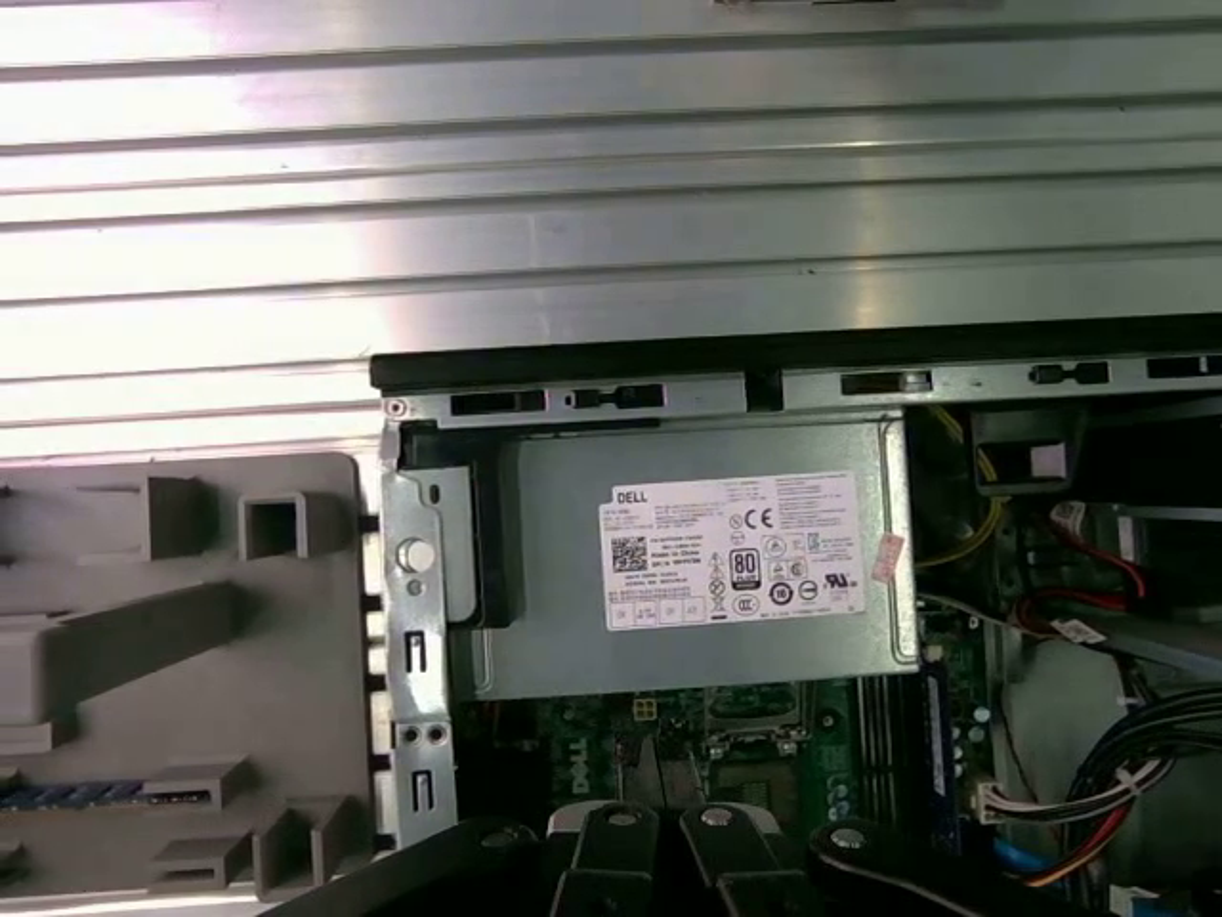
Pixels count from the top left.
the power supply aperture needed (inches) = 3.1
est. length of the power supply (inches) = 4.5
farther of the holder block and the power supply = holder block
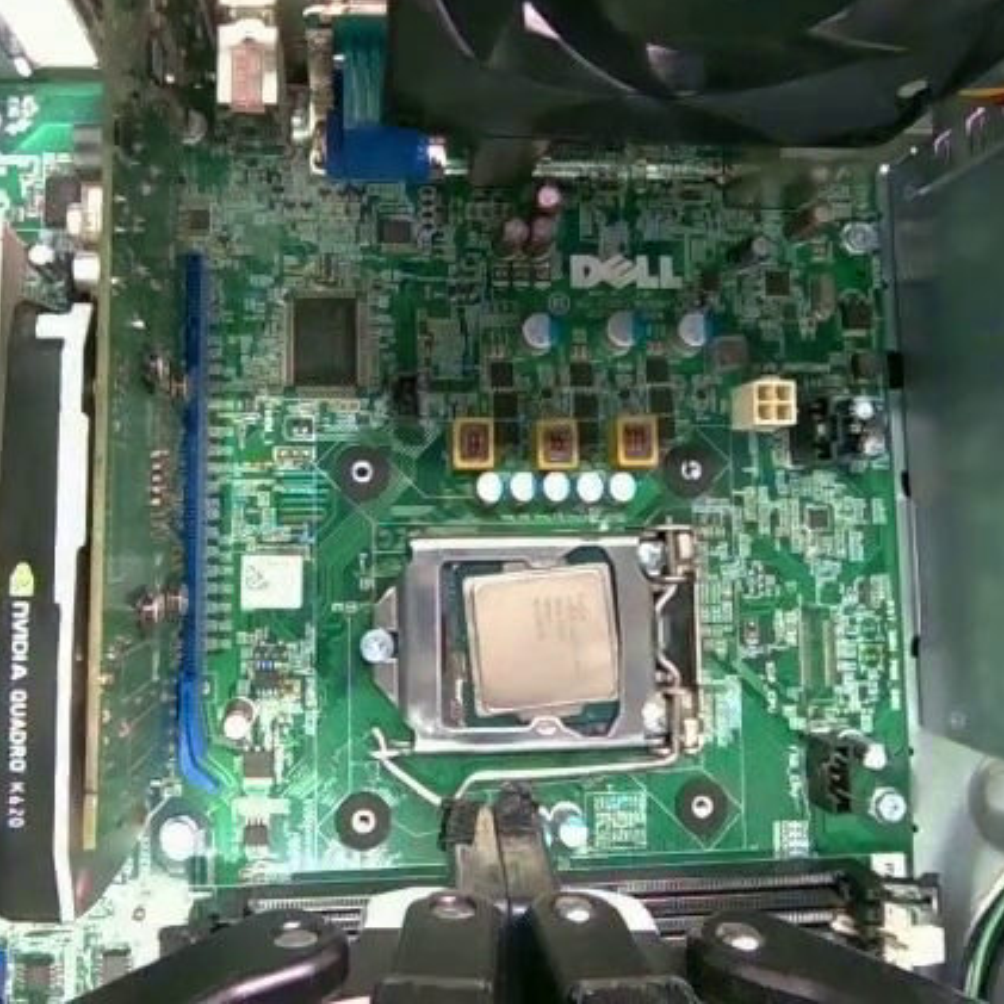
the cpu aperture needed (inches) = 1.3
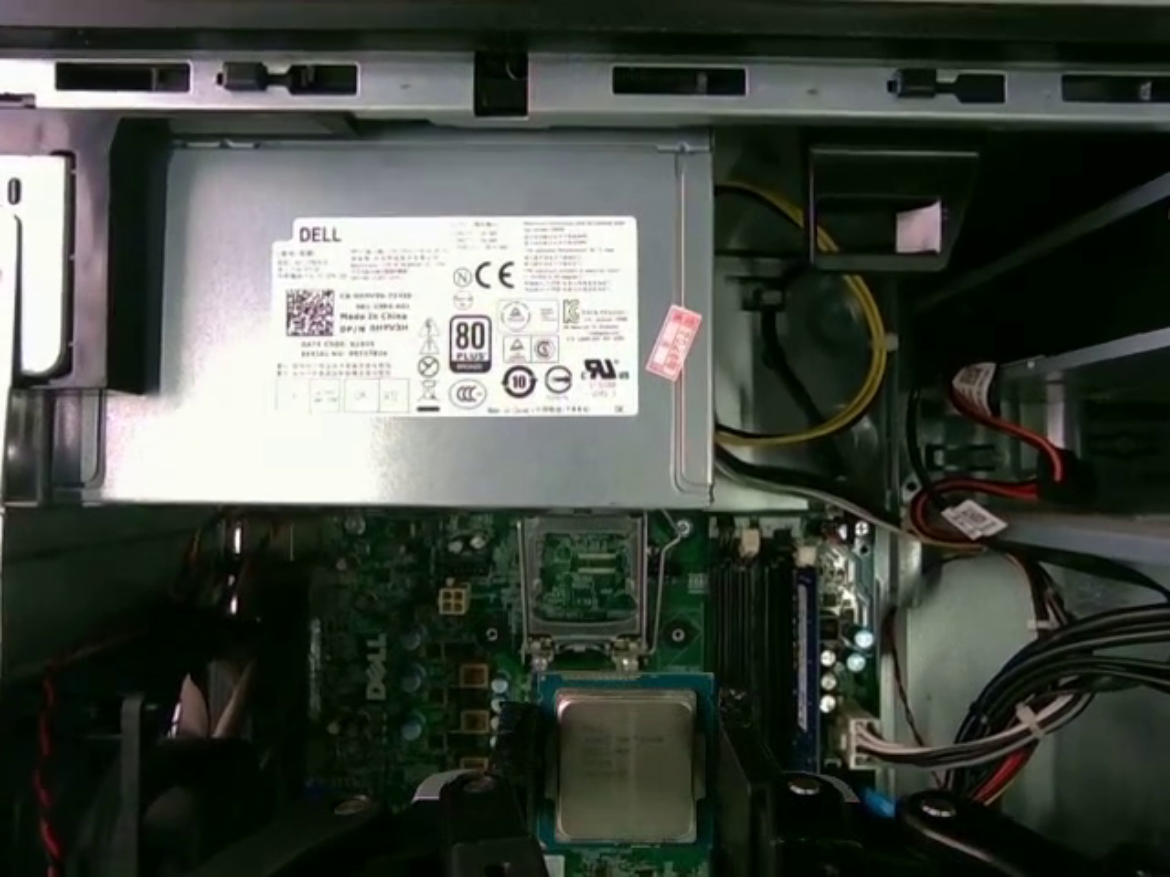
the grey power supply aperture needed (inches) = 4.1
